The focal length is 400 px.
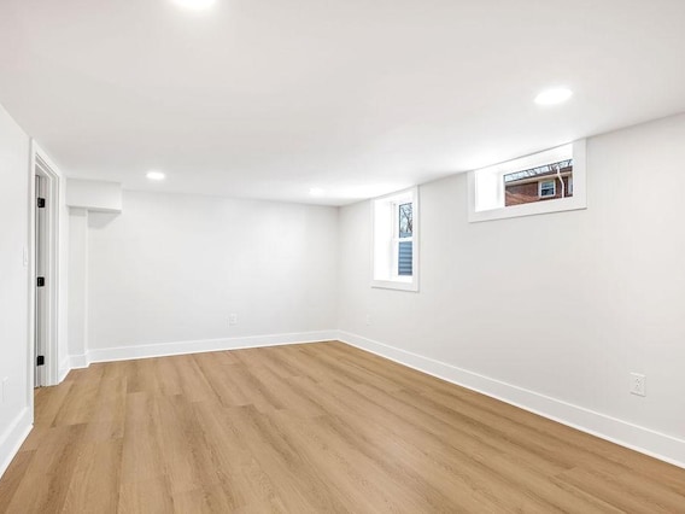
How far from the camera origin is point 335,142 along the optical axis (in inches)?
122

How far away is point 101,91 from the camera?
7.03 ft

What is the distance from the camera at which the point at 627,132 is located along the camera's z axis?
2.81 meters

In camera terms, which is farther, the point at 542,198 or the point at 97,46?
the point at 542,198

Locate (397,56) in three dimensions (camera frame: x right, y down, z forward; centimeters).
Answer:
(25, -91, 182)

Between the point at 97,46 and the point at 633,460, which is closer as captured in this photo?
the point at 97,46

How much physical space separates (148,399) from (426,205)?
3464mm

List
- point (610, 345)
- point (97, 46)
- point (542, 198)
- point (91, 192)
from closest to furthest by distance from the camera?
point (97, 46) → point (610, 345) → point (542, 198) → point (91, 192)

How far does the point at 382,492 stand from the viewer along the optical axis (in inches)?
83.7

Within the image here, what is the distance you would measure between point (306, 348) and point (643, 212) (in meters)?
4.24

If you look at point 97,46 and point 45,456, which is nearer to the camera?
point 97,46

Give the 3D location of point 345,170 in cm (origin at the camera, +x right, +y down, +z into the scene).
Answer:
(2, -86, 401)

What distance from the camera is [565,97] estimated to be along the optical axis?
2287 millimetres

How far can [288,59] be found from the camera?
1841mm

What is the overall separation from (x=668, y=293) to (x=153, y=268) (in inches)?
204

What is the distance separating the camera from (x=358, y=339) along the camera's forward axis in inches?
231

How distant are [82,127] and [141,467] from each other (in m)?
2.27

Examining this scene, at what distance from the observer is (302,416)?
3156mm

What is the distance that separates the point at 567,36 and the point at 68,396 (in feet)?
14.6

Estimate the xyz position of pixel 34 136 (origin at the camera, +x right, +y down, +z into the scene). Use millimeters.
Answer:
(-2289, -890, 2883)

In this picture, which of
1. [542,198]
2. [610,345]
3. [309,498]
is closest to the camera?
[309,498]

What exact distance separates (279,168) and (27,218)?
6.81 feet

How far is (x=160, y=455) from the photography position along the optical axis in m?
2.48
